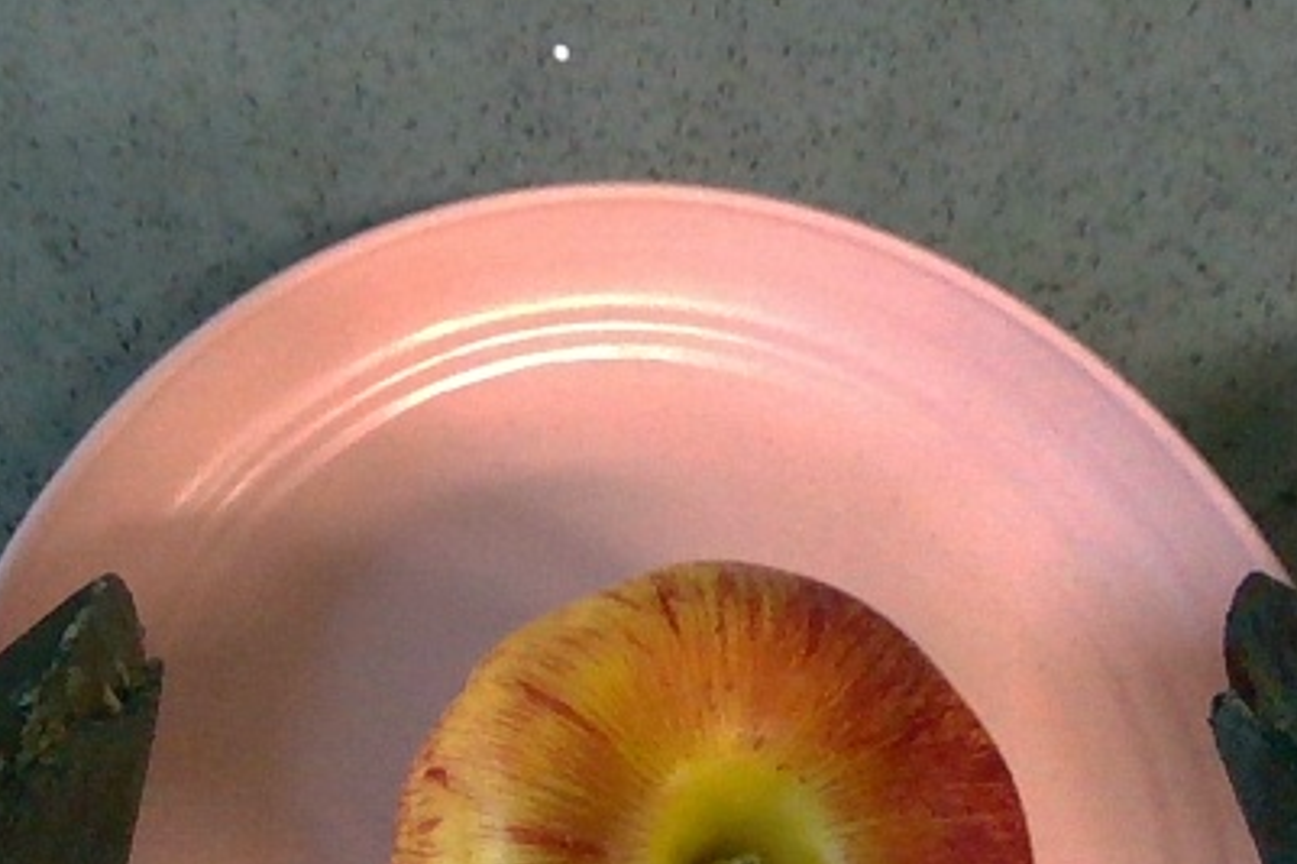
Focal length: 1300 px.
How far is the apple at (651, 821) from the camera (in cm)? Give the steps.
Physical span ≈ 6.6 cm
Edge pixels: (399, 821), (1023, 821)
Span in pixels = 1023 - 399 = 624 px
Distance from the camera = focal length × physical span / span in pixels = 1300 × 6.6 / 624 = 13.8 cm
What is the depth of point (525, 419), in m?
0.217
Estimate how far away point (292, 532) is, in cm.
20.3
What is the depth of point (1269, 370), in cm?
25.1
